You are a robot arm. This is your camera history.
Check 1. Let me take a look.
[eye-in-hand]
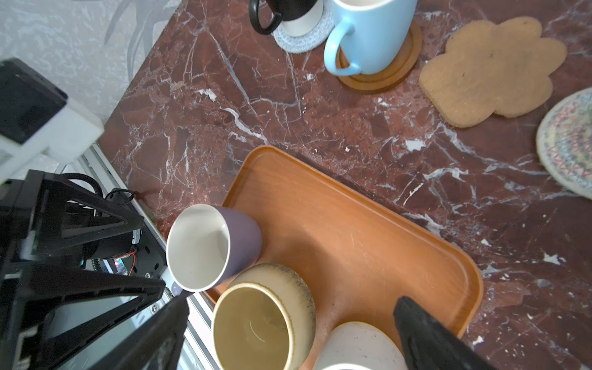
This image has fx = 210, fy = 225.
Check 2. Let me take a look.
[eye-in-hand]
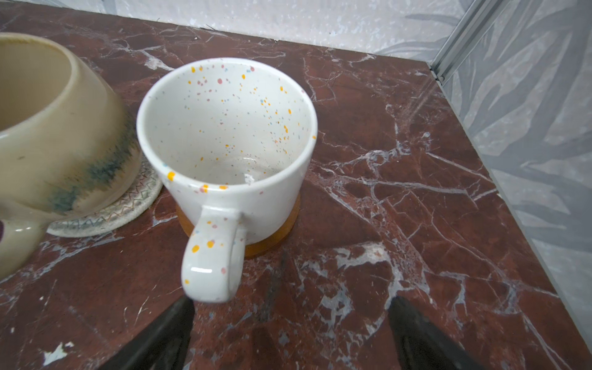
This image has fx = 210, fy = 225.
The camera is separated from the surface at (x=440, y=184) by 24.4 cm.
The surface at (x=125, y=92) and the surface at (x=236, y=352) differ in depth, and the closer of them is the surface at (x=236, y=352).
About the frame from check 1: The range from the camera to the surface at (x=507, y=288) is 20.5 cm.
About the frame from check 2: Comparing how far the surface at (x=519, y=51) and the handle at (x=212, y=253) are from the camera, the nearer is the handle at (x=212, y=253).
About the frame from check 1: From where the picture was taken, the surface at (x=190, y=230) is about 26.4 cm away.
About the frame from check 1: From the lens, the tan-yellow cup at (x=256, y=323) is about 24.0 cm away.
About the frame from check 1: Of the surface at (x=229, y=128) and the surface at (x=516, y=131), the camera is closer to the surface at (x=516, y=131).
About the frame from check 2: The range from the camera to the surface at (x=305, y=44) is 35.3 cm.
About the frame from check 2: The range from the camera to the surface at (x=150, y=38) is 30.5 cm.
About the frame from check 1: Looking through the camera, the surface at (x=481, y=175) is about 22.6 cm away.
